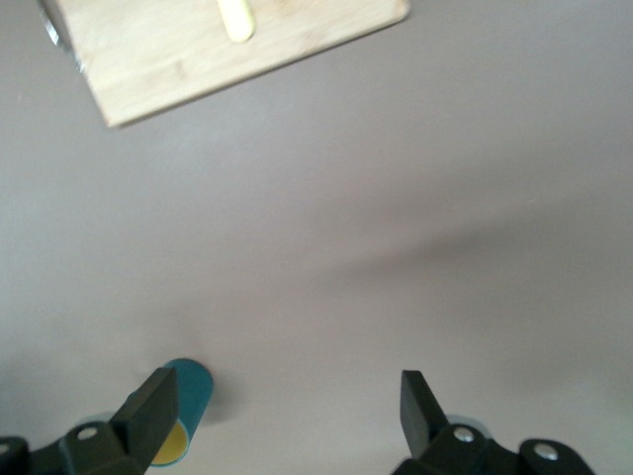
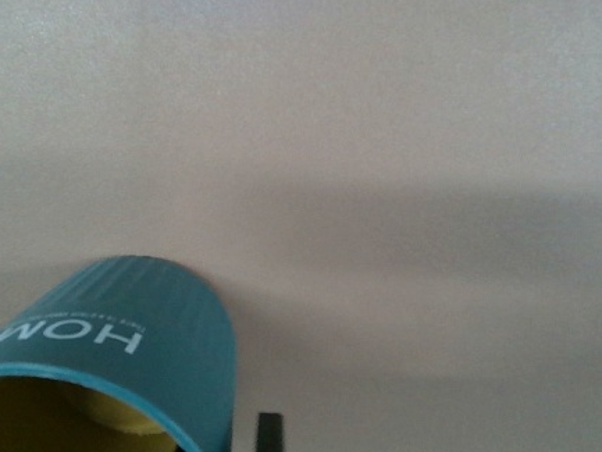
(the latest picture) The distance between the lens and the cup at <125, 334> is 132 millimetres.
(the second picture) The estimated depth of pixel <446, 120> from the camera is 190 millimetres.
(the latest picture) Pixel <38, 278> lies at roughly 197 millimetres from the camera.
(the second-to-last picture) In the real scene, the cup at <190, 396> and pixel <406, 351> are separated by 264 millimetres, point to point.
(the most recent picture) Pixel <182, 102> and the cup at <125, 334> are 88 millimetres apart.
